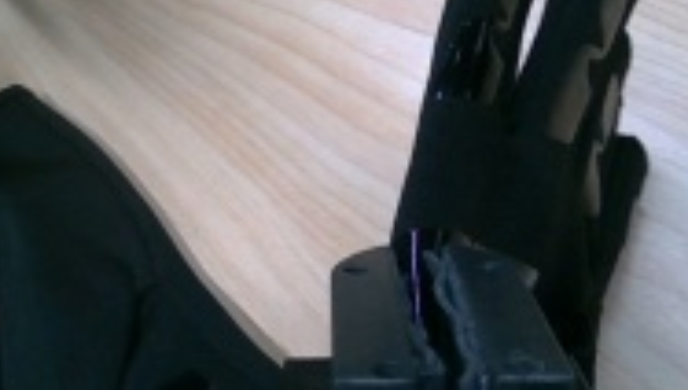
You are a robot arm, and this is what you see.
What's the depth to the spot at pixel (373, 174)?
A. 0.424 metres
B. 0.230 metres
B. 0.230 metres
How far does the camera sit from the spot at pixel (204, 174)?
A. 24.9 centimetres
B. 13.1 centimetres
A. 24.9 centimetres
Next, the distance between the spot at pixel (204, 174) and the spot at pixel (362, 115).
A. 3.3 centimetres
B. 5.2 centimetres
B. 5.2 centimetres
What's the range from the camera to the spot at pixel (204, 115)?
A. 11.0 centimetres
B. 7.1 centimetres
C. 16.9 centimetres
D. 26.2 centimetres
D. 26.2 centimetres
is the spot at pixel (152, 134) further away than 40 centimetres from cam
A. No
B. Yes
A. No
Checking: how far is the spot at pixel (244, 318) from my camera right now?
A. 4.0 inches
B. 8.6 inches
B. 8.6 inches
